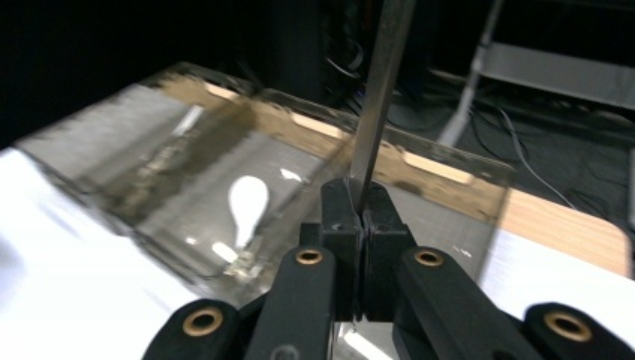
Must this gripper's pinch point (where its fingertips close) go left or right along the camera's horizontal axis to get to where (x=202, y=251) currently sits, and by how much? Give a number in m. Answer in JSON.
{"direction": "left", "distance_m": 0.135}

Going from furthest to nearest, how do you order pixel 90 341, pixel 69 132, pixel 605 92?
pixel 605 92
pixel 69 132
pixel 90 341

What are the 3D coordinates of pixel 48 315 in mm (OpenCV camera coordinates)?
(-262, 132, 316)

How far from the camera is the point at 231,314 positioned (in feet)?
0.191

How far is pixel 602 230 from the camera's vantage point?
368mm

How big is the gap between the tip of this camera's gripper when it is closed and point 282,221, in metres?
0.205

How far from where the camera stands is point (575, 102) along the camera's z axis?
167.8 cm

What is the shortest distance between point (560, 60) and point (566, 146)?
405 millimetres

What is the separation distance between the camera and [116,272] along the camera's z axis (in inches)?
13.63

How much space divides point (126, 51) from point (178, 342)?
1067mm

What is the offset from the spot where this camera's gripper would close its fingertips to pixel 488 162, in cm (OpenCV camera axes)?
(17.4, -2.8, 23.1)

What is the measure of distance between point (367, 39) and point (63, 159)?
1696 millimetres

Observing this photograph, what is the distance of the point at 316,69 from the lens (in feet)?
4.956

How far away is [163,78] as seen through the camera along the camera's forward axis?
1.699 ft

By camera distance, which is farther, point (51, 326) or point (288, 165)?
point (288, 165)

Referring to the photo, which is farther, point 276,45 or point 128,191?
point 276,45

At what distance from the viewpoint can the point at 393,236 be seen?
0.077 meters

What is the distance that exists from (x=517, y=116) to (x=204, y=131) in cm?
176.2

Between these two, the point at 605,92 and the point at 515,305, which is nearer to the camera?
the point at 515,305

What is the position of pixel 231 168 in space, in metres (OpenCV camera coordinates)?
(-0.119, -0.017, 0.454)

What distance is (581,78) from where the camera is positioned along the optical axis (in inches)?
52.40

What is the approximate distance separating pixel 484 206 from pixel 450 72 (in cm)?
185.2

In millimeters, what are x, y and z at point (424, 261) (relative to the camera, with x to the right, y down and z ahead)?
(23, 17, 69)

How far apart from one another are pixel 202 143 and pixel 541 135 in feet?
5.594

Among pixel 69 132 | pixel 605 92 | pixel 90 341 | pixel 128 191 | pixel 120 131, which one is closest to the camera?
pixel 90 341

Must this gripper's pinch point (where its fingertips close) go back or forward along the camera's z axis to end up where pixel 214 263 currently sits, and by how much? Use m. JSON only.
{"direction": "forward", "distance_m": 0.237}

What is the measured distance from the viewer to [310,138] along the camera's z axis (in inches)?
18.60
